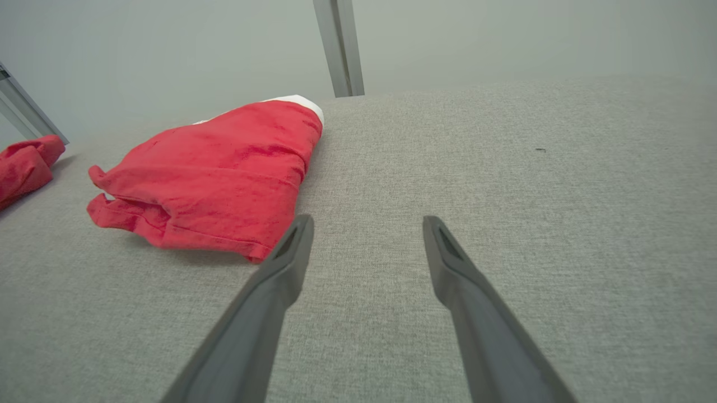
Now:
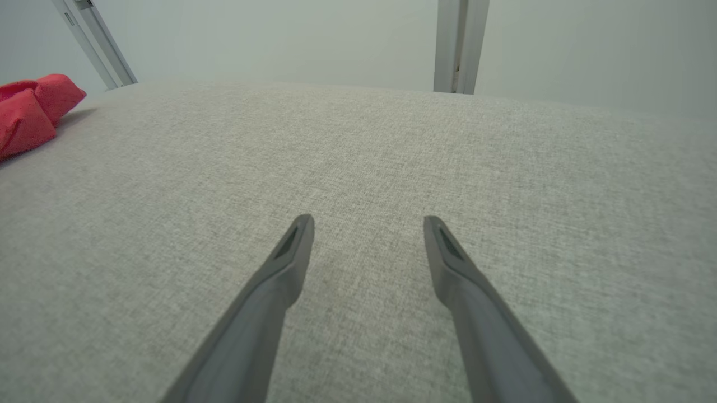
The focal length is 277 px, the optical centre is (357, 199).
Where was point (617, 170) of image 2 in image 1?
[397, 114]
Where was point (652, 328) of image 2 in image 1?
[389, 162]
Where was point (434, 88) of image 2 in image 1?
[336, 94]
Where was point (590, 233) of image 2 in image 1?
[376, 140]
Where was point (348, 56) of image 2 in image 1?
[262, 80]
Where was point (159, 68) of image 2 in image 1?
[88, 122]
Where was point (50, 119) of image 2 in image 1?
[48, 166]
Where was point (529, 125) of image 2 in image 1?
[365, 103]
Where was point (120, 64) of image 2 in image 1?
[46, 126]
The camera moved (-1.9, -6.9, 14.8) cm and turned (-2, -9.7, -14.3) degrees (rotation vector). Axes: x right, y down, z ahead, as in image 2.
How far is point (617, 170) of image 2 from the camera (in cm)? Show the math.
Same point in image 1: (397, 114)
Lens distortion: too large to triangulate
Estimated depth ~ 14.1 cm
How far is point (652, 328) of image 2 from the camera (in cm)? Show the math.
Same point in image 1: (389, 162)
Lens distortion: too large to triangulate
Estimated depth ~ 8.3 cm
